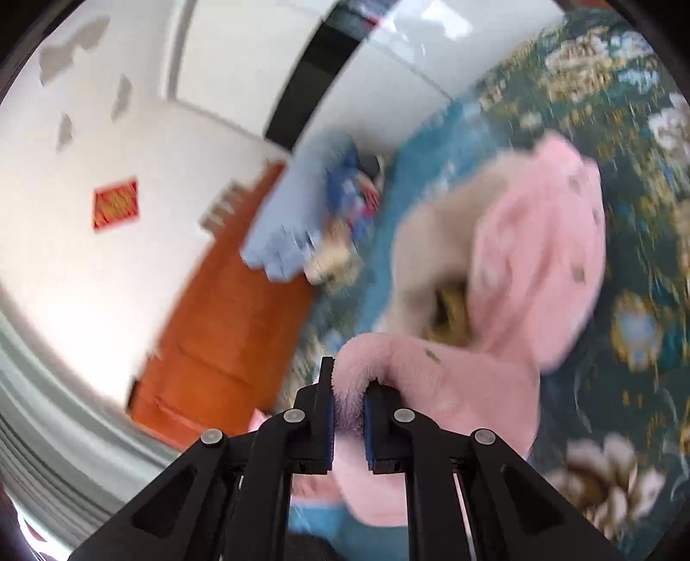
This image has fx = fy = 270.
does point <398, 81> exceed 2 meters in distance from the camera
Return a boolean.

False

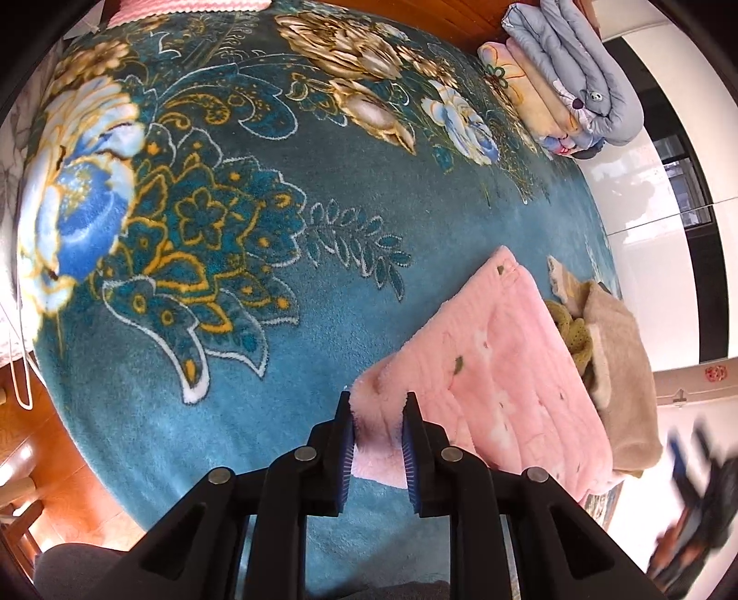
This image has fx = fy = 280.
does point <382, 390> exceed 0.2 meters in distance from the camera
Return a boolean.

False

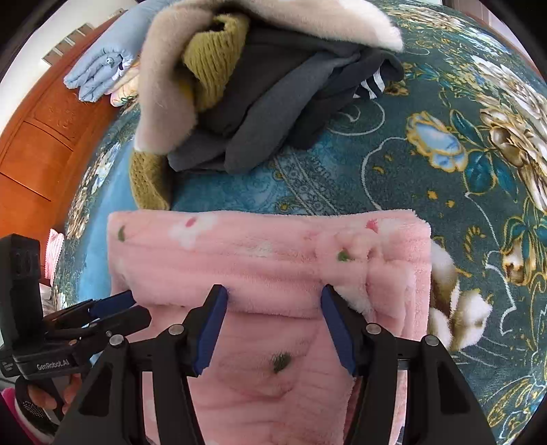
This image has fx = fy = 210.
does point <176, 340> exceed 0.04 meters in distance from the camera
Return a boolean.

True

